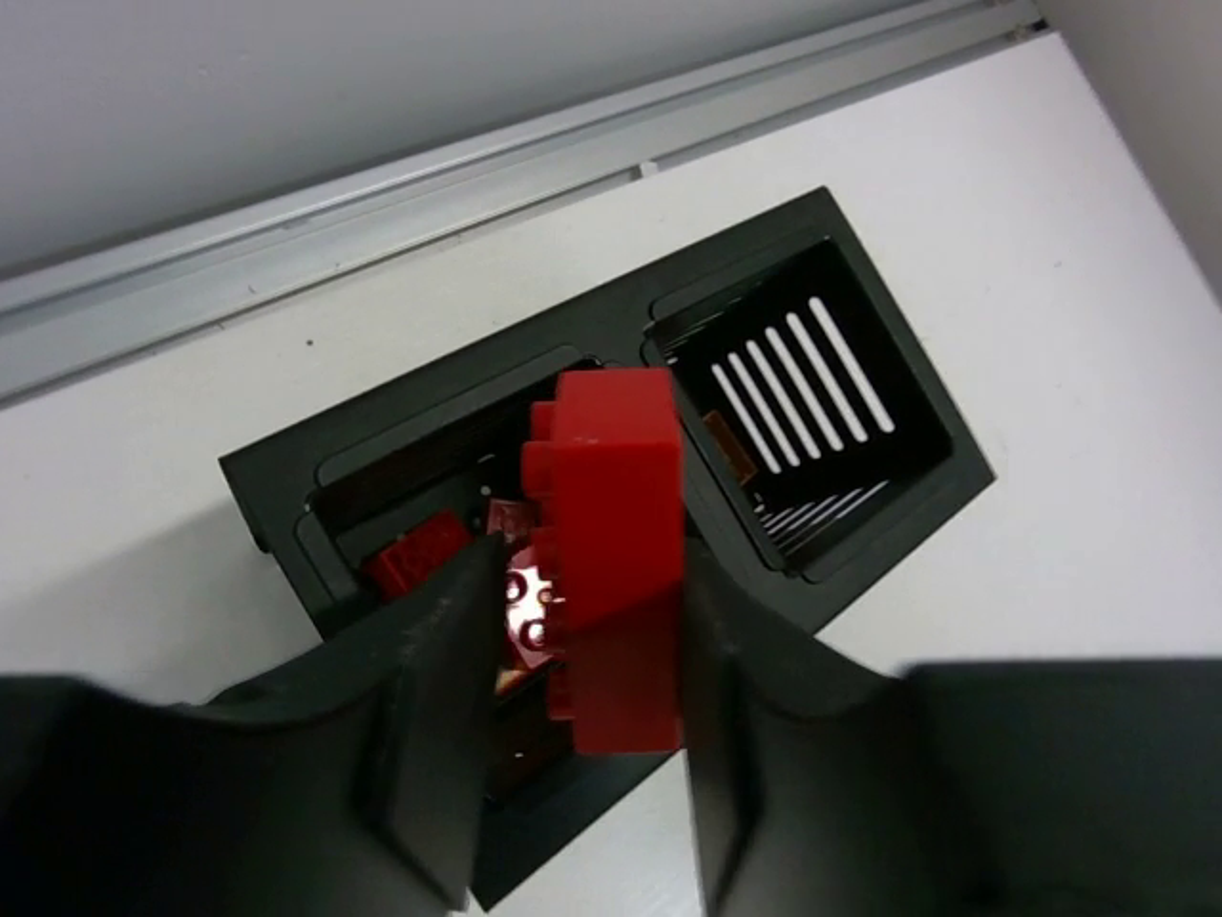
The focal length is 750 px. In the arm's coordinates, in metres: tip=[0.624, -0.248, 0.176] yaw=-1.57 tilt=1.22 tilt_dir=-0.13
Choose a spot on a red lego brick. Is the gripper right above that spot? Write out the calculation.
Red lego brick: at (604, 453)
Spot straight below the gripper: (584, 552)
Error right in the image ≈ -0.010 m, after correcting for the viewing angle (in raw pixels, the point is right of the landing spot)
Error up in the image ≈ 0.007 m
Image right, in the arm's axes = (cos(yaw), sin(yaw)) = (cos(-1.57), sin(-1.57)) = (0.001, -1.000)
Image up, in the arm's axes = (-sin(yaw), cos(yaw)) = (1.000, 0.001)
Move = error right × image right + error up × image up = -0.010 × (0.001, -1.000) + 0.007 × (1.000, 0.001) = (0.007, 0.010) m
New position = tip + move = (0.624, -0.248) + (0.007, 0.010) = (0.631, -0.238) m
Distance to move = √(0.007² + 0.010²) = 0.012 m
Lined up (within 0.02 m)? 0.012 < 0.02, so yes
